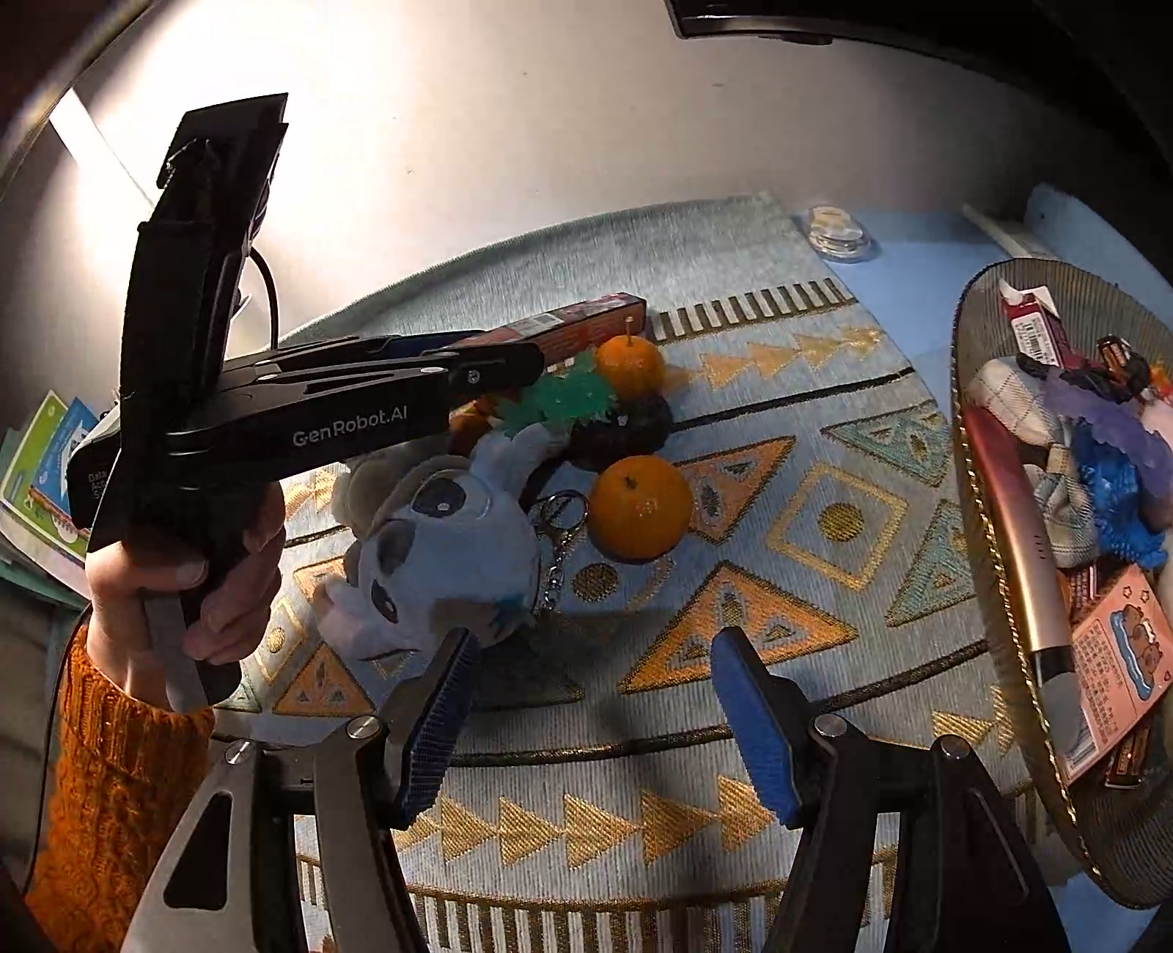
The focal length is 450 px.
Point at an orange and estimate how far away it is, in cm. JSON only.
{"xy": [640, 506], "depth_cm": 15.2}
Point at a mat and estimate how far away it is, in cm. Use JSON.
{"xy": [660, 773], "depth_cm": 13.4}
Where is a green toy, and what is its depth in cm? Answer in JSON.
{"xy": [572, 400], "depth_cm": 18.3}
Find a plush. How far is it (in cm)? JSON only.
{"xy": [448, 550], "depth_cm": 14.1}
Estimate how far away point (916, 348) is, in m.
0.180
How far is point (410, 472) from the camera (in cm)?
15.7
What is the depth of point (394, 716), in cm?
7.9
